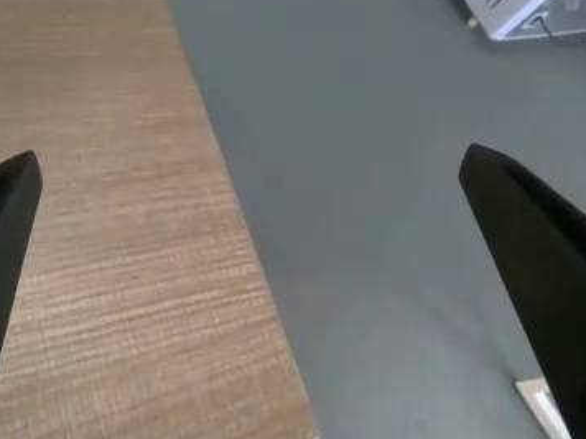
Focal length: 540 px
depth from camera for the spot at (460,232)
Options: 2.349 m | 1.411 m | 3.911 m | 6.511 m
1.411 m

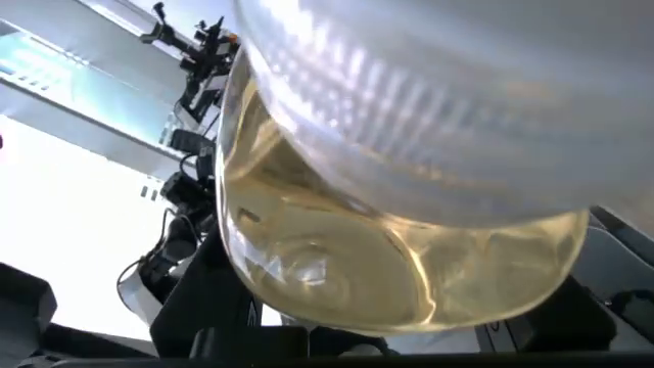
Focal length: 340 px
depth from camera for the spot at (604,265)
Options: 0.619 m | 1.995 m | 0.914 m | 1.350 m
0.914 m

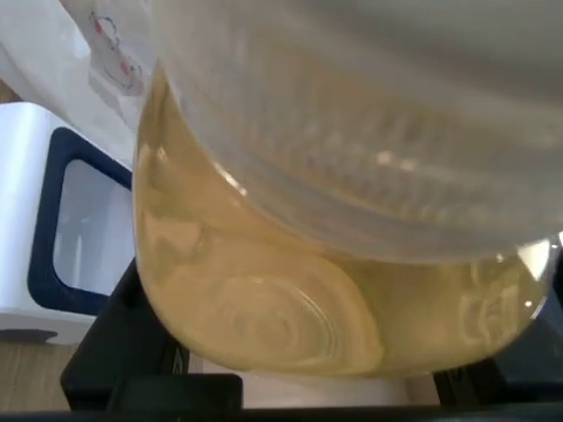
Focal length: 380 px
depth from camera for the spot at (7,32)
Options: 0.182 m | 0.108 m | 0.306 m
0.182 m

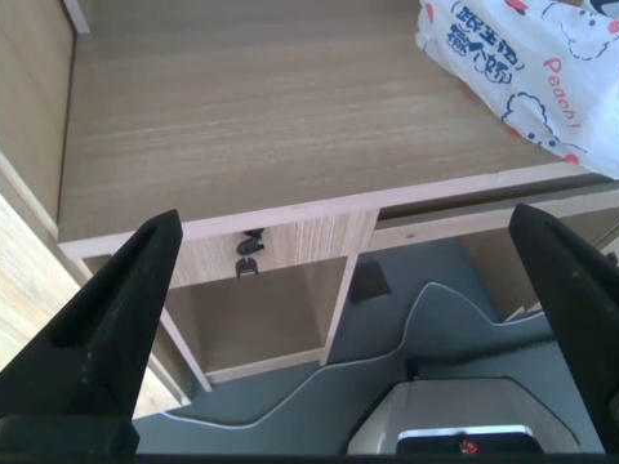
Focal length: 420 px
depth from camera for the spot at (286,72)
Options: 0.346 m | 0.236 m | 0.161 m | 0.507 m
0.507 m

